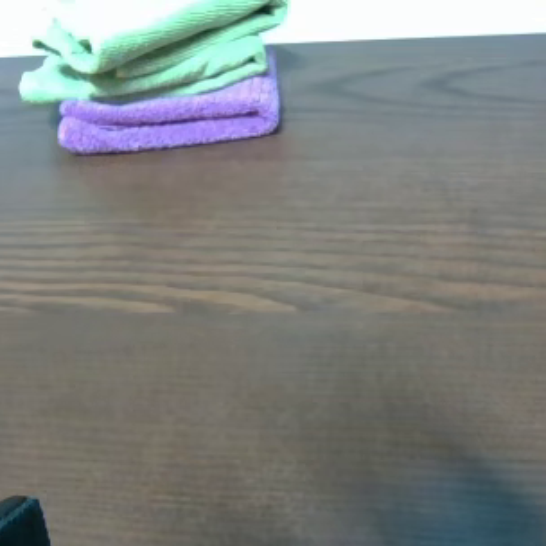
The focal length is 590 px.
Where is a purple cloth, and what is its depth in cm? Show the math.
Pixel: (236, 114)
Edges: (60, 143), (276, 91)
Size in the image = sqrt((276 - 60)**2 + (143 - 91)**2) = 222 px
Real size ~ 15.4 cm
Depth = focal length * real size / size in the image = 590 * 15.4 / 222 = 40.9 cm
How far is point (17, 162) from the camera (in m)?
0.41
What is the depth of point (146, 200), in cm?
36.6
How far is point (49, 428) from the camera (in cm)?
24.7
